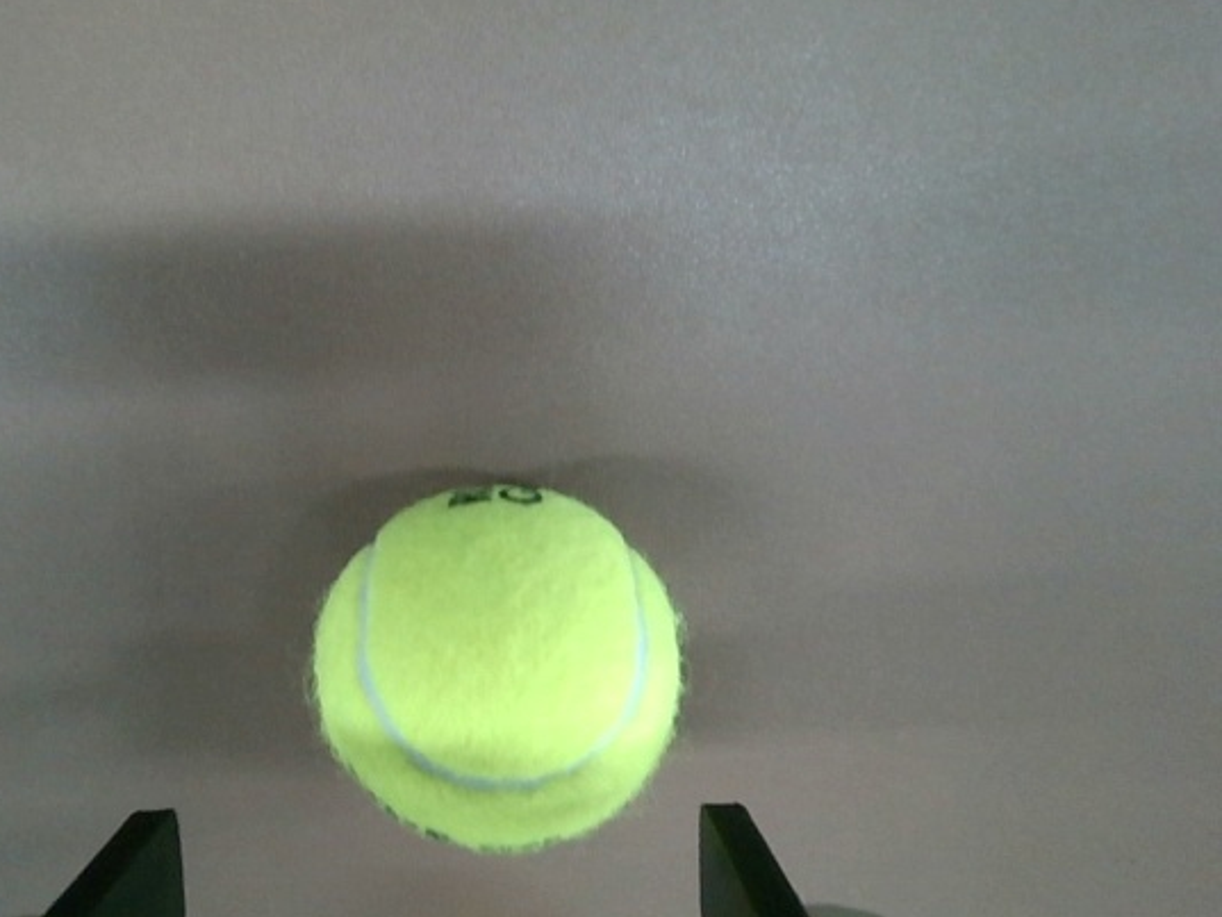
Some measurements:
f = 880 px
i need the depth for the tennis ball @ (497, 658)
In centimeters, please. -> 14.4 cm
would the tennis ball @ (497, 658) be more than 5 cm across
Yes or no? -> yes
